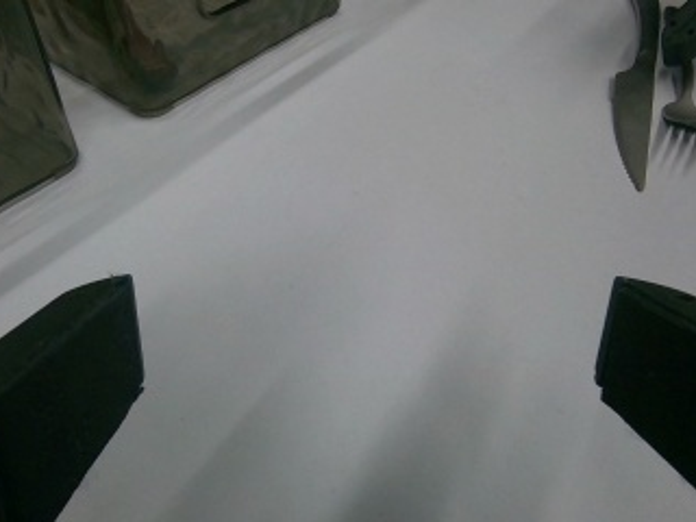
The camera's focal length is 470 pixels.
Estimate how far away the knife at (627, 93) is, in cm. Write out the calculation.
Actual size: about 2.2 cm
Opposite edges: (612, 92), (651, 95)
Size in pixels = sqrt((651 - 612)^2 + (95 - 92)^2) = 39 px
Depth = focal length * actual size / size in pixels = 470 * 2.2 / 39 = 26.5 cm
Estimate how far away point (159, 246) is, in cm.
16.5
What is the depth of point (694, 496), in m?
0.132
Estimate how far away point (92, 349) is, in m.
0.072
